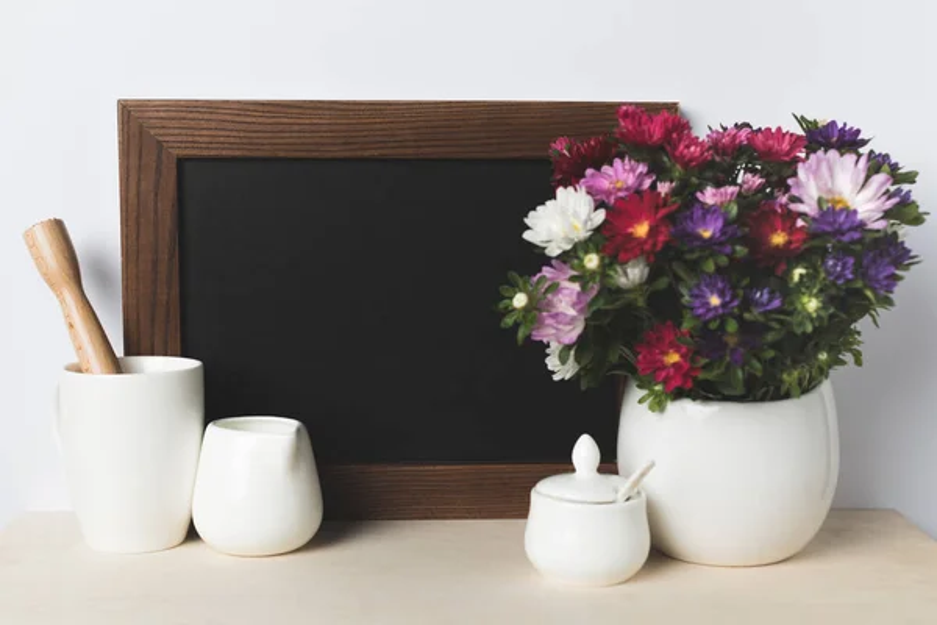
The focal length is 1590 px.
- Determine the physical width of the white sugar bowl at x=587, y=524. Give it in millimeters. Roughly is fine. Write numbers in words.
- sixty-seven millimetres
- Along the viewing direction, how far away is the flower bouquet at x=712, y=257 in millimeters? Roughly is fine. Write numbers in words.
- eight hundred forty-four millimetres
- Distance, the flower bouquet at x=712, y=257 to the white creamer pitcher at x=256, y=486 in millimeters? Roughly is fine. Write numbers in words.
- two hundred eighty-eight millimetres
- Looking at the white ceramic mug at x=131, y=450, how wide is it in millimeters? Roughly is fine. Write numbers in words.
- eighty millimetres
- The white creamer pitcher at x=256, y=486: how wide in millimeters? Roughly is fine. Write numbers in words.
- seventy-one millimetres
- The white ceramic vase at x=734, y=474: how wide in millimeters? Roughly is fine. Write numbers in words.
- one hundred twenty-two millimetres
